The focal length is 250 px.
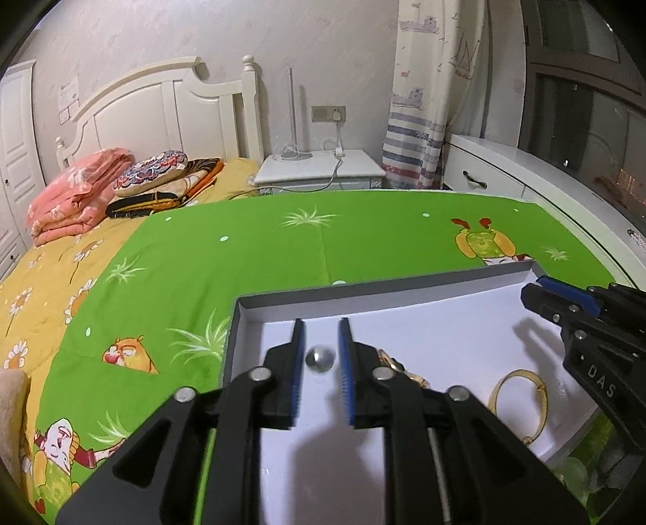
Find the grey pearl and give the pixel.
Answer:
(320, 358)

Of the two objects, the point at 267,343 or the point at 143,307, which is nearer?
the point at 267,343

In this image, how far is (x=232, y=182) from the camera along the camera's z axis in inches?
36.92

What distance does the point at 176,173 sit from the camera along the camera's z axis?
83.7cm

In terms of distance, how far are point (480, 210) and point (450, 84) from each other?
557 millimetres

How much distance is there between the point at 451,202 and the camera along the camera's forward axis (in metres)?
0.36

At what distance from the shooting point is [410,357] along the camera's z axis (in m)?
0.16

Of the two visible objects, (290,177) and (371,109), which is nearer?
(290,177)

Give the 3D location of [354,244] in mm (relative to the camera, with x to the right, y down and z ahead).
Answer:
(35, -23, 273)

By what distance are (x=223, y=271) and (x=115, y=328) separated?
0.13m

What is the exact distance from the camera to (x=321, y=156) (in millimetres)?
1109

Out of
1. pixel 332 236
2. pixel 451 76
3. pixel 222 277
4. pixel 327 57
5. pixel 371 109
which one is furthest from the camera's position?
pixel 371 109

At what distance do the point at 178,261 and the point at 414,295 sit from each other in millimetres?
254

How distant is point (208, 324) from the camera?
0.626 ft

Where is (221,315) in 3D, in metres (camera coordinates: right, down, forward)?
(-0.086, 0.042, 0.198)

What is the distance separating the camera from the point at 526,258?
9.65 inches

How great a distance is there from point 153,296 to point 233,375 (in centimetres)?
14.9

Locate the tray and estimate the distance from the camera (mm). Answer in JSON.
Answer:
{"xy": [403, 289], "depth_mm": 186}

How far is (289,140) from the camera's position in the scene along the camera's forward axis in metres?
1.18
